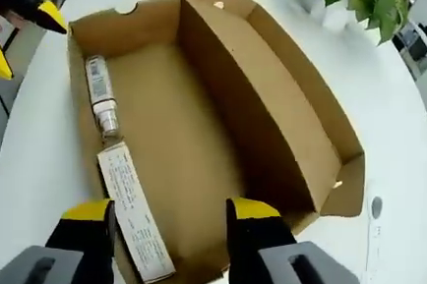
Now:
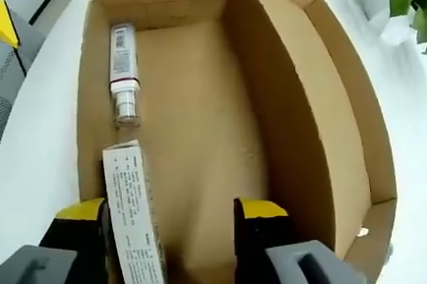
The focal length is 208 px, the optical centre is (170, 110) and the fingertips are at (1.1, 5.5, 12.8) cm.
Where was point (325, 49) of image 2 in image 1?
[269, 49]
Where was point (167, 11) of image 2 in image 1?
[131, 39]
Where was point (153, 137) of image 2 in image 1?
[136, 144]
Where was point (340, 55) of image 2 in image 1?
[284, 51]
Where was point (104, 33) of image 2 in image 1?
[81, 65]
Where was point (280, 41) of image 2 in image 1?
[227, 51]
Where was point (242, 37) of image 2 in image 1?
[196, 53]
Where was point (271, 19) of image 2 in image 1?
[216, 34]
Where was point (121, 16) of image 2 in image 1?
[92, 48]
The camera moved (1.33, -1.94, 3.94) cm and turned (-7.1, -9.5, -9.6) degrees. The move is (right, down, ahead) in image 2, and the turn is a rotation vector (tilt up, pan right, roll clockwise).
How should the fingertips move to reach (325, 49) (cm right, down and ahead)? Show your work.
In image 1: (269, 49)
Lens distortion: too large to triangulate
Depth by eye ≈ 21.2 cm
Right of the camera ≈ 20.7 cm
Down from the camera ≈ -8.2 cm
Offset = (right, down, depth) − fingertips = (20.7, -8.2, 21.2) − (1.1, 5.5, 12.8) = (19.6, -13.7, 8.4) cm
Would the fingertips close on that exact spot? no
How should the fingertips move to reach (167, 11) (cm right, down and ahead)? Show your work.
In image 1: (131, 39)
Lens distortion: too large to triangulate
Depth by eye ≈ 22.8 cm
Right of the camera ≈ -0.3 cm
Down from the camera ≈ -11.9 cm
Offset = (right, down, depth) − fingertips = (-0.3, -11.9, 22.8) − (1.1, 5.5, 12.8) = (-1.4, -17.4, 10.0) cm
Would the fingertips close on that exact spot? no
